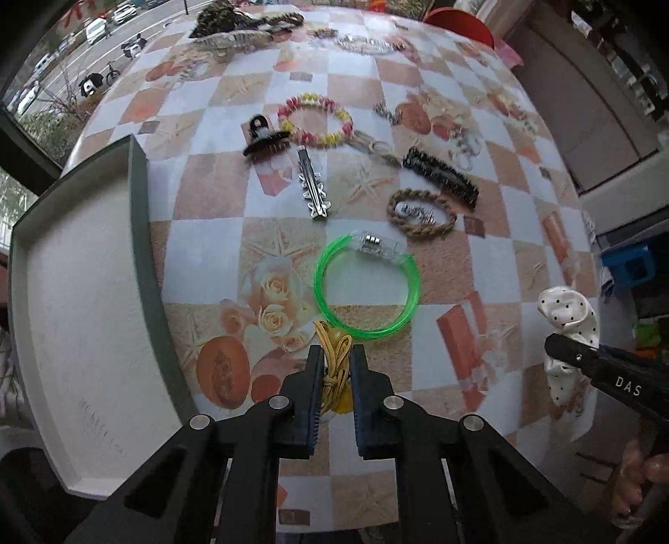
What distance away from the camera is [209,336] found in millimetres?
162

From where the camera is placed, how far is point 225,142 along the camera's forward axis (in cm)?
18.9

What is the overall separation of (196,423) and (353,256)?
5.93 inches

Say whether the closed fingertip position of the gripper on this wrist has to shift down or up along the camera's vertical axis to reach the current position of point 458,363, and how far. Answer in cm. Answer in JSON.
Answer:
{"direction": "down", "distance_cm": 2.7}

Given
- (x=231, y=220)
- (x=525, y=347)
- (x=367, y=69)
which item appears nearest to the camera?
(x=231, y=220)

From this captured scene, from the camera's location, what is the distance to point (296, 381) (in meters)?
0.09

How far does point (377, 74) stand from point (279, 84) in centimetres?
12.1

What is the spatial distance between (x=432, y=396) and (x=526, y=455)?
0.17 m

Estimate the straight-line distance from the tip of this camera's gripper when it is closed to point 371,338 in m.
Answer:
0.05

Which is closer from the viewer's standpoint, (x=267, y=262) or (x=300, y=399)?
(x=300, y=399)

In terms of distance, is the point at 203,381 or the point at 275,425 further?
the point at 203,381

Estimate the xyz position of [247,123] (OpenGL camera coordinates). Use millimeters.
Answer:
(-83, 151, -195)

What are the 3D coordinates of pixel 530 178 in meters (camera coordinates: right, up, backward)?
(0.249, 0.139, -0.241)

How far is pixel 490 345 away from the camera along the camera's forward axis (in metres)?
0.19

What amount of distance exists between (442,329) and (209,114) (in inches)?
11.48

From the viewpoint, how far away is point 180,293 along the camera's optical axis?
16.3 centimetres

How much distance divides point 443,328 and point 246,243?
6.40 inches

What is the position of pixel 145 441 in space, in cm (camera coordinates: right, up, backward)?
(-15.1, -12.3, -13.3)

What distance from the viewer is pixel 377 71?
0.770 ft

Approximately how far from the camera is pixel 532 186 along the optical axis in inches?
9.40

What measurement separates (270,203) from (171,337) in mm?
126

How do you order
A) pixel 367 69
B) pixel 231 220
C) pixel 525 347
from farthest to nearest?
pixel 367 69
pixel 525 347
pixel 231 220

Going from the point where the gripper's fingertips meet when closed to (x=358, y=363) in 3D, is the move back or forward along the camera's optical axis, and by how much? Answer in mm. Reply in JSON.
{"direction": "back", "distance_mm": 27}

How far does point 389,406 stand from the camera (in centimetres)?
7.4

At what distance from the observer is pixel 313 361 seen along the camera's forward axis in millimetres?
104

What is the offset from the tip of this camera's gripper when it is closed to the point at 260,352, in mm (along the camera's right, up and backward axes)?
(-52, -11, -36)

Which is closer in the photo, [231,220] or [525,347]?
[231,220]
